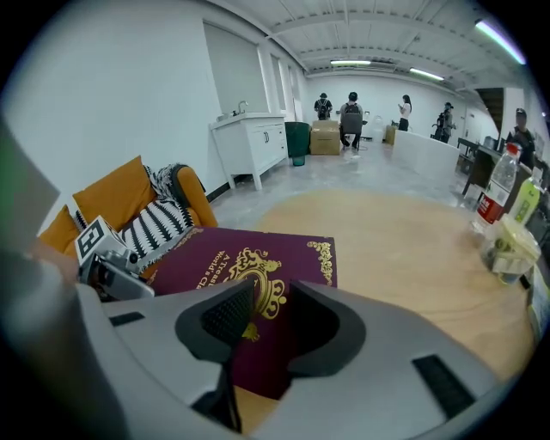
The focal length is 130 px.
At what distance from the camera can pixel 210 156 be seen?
1.301 metres

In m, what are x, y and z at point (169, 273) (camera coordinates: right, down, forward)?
(-0.128, 0.071, 0.128)

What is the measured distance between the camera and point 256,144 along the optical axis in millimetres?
1257

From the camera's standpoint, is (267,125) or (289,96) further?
(289,96)

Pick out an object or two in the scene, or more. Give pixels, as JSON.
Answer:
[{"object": "red-labelled bottle", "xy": [498, 193]}]

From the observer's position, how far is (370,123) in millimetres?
3415

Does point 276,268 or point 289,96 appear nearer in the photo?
point 276,268

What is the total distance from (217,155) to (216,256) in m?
1.573

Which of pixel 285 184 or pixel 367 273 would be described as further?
pixel 285 184

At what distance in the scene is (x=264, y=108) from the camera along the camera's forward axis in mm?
2189

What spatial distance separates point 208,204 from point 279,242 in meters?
0.680

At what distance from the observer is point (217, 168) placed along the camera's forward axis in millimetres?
1425

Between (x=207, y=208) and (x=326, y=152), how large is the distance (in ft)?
8.151

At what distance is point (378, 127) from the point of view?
10.999ft

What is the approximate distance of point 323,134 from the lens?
2119mm

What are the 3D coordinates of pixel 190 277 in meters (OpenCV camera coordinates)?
(-0.094, 0.069, 0.124)

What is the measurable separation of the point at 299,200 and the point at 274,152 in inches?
61.05

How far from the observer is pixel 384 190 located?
3.645 ft
